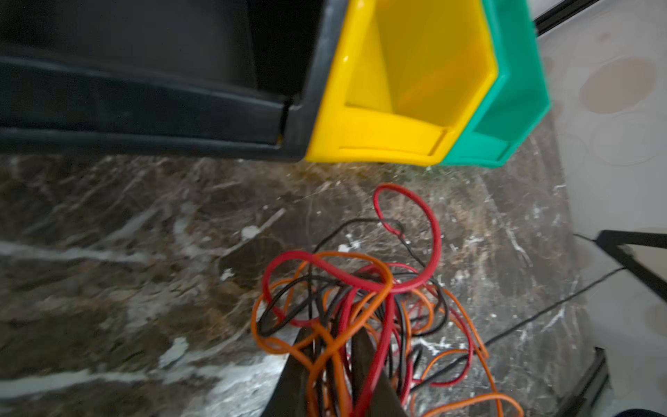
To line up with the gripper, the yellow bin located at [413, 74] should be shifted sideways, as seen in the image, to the left.
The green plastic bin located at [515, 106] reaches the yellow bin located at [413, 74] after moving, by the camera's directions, 0.12 m left, 0.01 m up and 0.04 m back.
